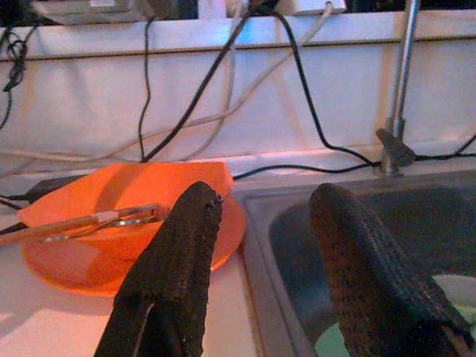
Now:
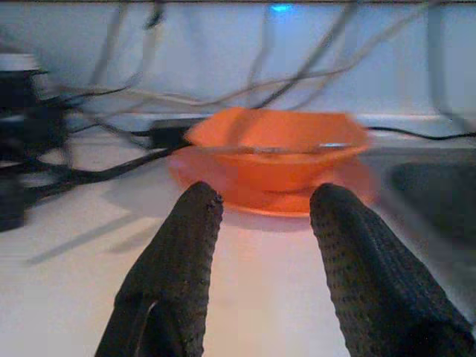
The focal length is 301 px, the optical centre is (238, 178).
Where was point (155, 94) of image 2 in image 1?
[41, 153]
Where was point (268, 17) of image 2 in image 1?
[147, 69]
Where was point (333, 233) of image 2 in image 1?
on the gripper
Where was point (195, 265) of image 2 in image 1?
on the gripper
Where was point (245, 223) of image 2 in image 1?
[84, 304]
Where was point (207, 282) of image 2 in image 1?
on the gripper
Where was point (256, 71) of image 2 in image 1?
[145, 121]
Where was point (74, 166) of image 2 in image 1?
out of view
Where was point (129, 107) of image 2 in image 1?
[13, 169]
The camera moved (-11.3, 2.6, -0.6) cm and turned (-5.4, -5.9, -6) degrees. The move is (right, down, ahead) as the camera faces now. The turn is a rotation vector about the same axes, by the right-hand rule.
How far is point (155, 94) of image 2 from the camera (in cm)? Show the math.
Same point in image 1: (41, 153)
Lens distortion: small
Corrected for the turn = (41, 153) rotated by (5.4, 5.9, 6) degrees = (85, 108)
Shift in x = 85 − 155 = -70 px
Pixels from centre = 85 − 238 = -153 px
Depth = (focal length × move right − pixels from centre × move ahead) ÷ shift = (301 × (-11.3) − (-153) × (-0.6)) ÷ (-70) = (-3401.3 − 91.8) ÷ (-70) = -3493.1 ÷ (-70) = 49.9 cm
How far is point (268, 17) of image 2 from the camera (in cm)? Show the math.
Same point in image 1: (147, 69)
Lens distortion: small
Corrected for the turn = (147, 69) rotated by (5.4, 5.9, 6) degrees = (190, 31)
Shift in x = 190 − 268 = -78 px
Pixels from centre = 190 − 238 = -48 px
Depth = (focal length × move right − pixels from centre × move ahead) ÷ shift = (301 × (-11.3) − (-48) × (-0.6)) ÷ (-78) = (-3401.3 − 28.8) ÷ (-78) = -3430.1 ÷ (-78) = 44.0 cm
